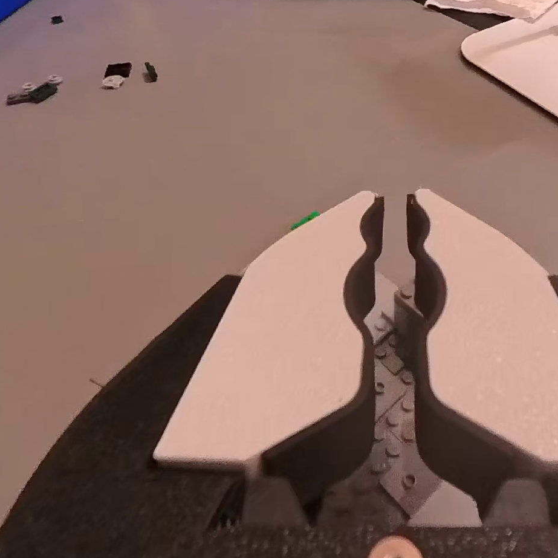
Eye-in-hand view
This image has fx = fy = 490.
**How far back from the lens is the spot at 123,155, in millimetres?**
328 mm

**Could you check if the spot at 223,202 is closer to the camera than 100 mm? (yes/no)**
no

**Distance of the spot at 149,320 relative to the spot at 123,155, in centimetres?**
13.0 cm

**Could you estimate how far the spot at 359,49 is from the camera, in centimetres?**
36.6 cm

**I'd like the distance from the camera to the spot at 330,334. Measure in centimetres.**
8.4 cm

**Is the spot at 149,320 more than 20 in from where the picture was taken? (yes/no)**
no

